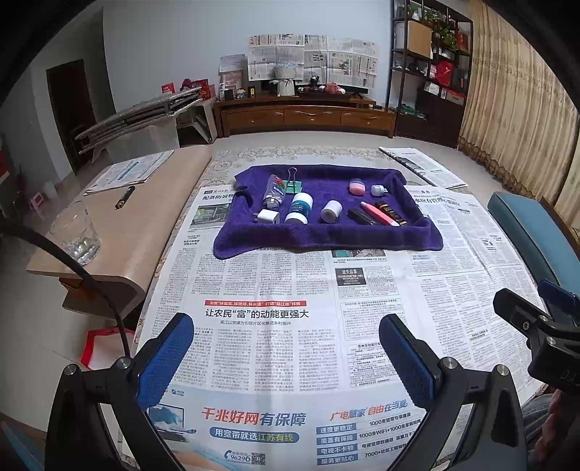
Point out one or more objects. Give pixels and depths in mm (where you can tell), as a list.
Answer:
- white charger plug (268, 216): 352 mm
- glass (75, 232)
- clear bottle (273, 190)
- wooden side table (145, 225): 336 mm
- green binder clip (294, 185): 436 mm
- white roll (331, 211): 361 mm

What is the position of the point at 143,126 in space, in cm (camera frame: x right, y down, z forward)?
(-88.9, -78.5, 101.3)

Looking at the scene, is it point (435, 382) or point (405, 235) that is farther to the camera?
point (405, 235)

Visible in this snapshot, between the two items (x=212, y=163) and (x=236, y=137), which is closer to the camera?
(x=212, y=163)

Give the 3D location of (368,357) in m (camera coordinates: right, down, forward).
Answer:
(0.095, 0.122, 0.227)

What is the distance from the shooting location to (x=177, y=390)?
0.200 metres

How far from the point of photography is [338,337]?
0.809ft

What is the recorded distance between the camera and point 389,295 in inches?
11.10

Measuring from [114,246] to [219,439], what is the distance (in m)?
0.331

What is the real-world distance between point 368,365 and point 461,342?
5.84 inches

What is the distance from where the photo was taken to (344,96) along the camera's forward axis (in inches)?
67.40

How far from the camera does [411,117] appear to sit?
6.094 ft

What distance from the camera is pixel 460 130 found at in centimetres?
186.3

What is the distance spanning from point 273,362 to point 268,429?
0.079 meters

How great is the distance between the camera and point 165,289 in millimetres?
297

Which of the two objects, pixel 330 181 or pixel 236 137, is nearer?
pixel 330 181

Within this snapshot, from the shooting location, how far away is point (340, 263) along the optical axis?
0.323 meters

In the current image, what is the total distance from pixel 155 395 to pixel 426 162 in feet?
2.744
